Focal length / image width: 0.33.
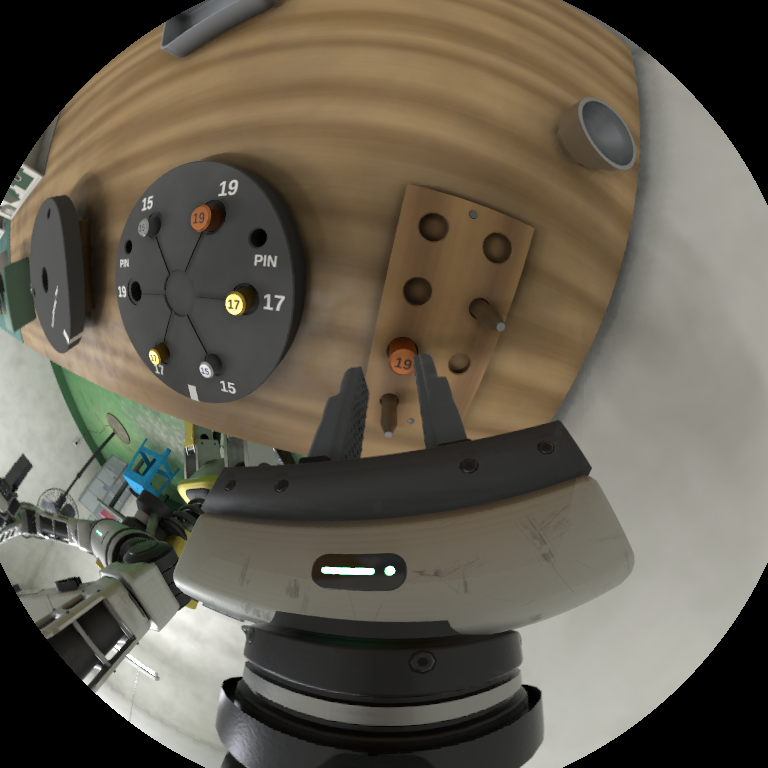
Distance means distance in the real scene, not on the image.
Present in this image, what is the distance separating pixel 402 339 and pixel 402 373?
2.5cm

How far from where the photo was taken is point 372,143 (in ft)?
0.38

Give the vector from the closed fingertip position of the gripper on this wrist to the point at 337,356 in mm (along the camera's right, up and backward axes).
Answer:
(-41, 17, -48)

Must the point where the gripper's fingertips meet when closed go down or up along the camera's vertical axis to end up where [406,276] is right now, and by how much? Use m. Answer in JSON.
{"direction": "up", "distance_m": 0.063}

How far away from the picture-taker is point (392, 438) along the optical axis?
24.5 centimetres

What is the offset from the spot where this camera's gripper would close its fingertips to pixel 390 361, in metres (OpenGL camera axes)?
(0.000, 0.009, -0.011)

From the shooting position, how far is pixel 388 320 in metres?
0.17

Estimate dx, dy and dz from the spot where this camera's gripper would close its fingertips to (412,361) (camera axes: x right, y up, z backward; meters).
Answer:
(0.014, 0.009, -0.010)

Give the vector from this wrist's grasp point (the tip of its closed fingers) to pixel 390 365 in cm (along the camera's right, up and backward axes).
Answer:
(0.0, 0.7, -1.2)

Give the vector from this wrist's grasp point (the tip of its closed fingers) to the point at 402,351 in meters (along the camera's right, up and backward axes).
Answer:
(0.008, 0.015, -0.007)

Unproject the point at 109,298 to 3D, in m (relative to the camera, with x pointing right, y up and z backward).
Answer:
(-0.328, 0.102, -0.163)

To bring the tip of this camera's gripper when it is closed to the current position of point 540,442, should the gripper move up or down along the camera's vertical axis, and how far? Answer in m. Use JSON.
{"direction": "down", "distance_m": 0.020}

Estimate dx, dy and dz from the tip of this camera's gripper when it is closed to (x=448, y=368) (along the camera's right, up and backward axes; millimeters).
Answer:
(44, 6, -33)

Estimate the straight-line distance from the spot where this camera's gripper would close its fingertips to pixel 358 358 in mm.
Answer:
56

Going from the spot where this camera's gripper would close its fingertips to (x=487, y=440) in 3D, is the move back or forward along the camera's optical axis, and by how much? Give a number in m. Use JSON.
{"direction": "back", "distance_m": 0.091}

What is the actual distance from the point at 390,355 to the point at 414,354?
0.01m

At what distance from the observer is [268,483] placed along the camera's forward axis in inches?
2.57

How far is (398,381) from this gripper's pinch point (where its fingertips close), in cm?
4.1

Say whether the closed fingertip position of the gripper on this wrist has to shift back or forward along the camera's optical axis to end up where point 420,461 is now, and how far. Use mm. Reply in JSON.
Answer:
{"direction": "back", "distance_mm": 91}

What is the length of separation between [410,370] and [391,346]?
0.02 m
